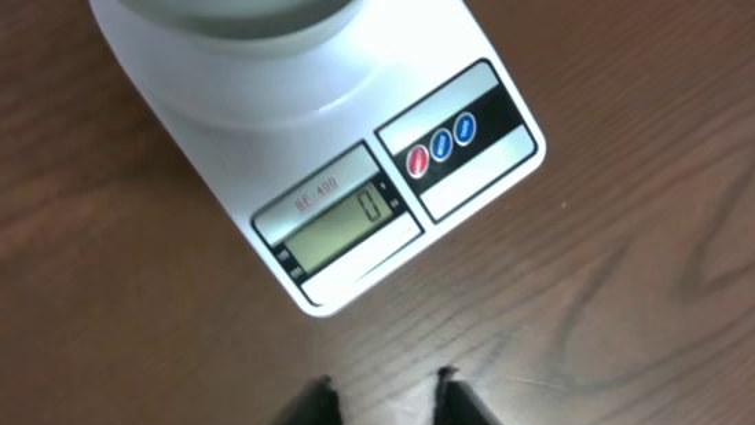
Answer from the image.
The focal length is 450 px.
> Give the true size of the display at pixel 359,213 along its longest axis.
Around 5.2 cm.
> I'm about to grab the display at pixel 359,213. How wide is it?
Around 2.1 cm.
